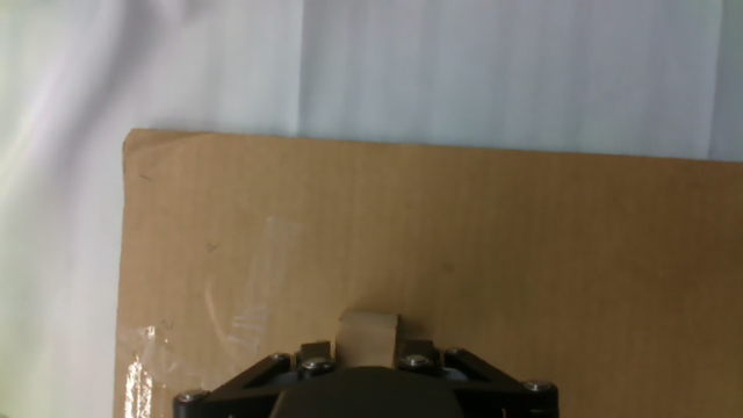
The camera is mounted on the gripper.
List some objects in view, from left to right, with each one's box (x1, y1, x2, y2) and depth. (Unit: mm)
white cloth: [0, 0, 743, 418]; 269 mm
brown cardboard sheet: [114, 130, 743, 418]; 265 mm

